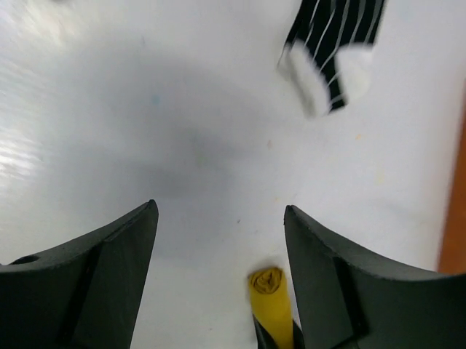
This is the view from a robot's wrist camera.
Measure the sideways offset of the mustard-yellow fabric sock from the jaws. In centimeters, please.

right: 4.4

